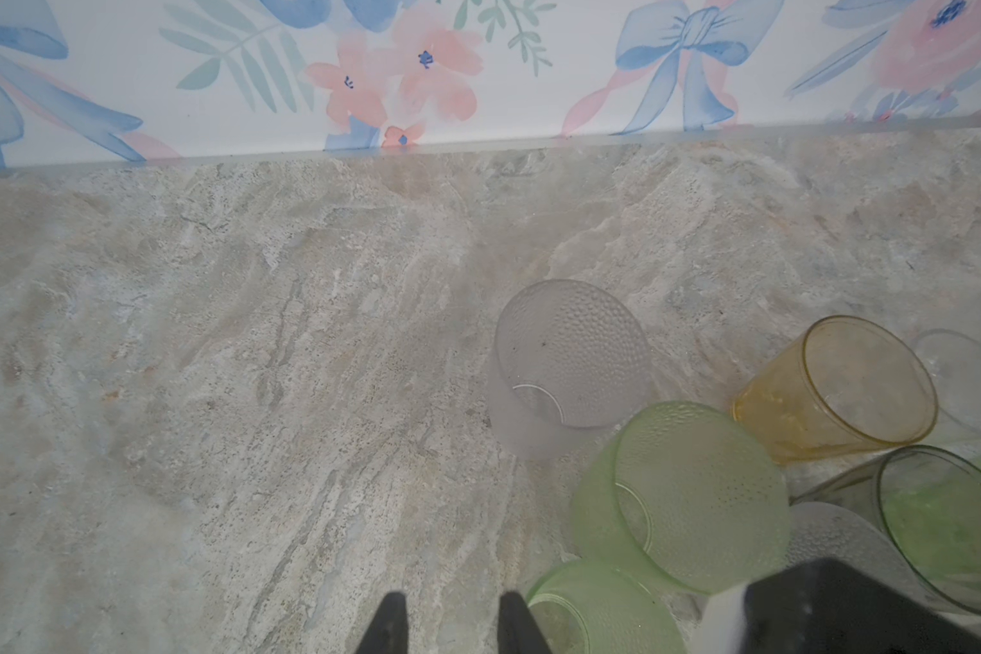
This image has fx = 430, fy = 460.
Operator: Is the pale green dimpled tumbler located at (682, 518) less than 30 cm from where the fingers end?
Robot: Yes.
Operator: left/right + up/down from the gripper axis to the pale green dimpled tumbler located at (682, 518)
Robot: Right 9.7 cm / down 4.9 cm.
